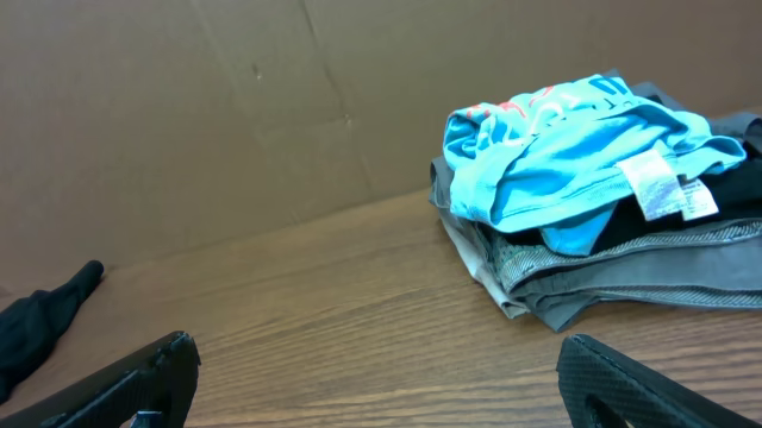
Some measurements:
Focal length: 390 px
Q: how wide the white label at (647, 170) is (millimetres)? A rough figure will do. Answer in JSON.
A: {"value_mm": 28}
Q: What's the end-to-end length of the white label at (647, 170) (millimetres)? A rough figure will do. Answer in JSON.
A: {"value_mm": 46}
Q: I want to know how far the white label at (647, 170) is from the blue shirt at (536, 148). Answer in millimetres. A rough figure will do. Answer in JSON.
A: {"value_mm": 75}
